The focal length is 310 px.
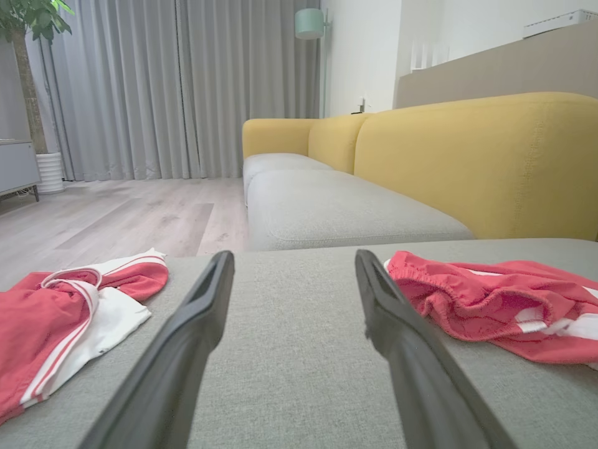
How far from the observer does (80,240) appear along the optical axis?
5.423ft

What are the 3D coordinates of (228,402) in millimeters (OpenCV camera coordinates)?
(-54, 138, 226)

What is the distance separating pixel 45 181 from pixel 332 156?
2650mm

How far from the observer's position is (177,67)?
341.4 centimetres

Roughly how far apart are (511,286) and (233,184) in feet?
10.616

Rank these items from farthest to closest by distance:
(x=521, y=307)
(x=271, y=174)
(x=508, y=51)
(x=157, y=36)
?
(x=157, y=36) > (x=271, y=174) > (x=508, y=51) > (x=521, y=307)

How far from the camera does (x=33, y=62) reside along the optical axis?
297.8cm

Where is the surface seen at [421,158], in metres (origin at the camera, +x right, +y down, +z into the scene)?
(0.449, -0.241, 1.126)

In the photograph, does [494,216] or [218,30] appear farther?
[218,30]

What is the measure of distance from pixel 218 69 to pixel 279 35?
31.25 inches

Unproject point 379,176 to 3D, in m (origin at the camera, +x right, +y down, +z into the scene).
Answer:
(0.385, -0.232, 1.478)

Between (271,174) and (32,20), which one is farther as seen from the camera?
(32,20)

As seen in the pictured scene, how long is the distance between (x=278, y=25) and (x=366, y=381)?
13.285 ft

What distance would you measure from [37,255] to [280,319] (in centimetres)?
168.7

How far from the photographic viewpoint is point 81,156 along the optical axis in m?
3.453

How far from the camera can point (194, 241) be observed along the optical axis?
1.655 meters

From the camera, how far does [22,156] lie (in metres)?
2.295

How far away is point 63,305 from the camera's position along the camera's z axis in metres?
0.274

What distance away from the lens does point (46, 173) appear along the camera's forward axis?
2.719 m

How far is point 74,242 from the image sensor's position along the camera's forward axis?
63.56 inches

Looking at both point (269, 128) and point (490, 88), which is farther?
point (269, 128)

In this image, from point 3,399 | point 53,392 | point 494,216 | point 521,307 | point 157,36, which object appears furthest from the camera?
point 157,36

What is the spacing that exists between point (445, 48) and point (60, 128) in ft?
12.660
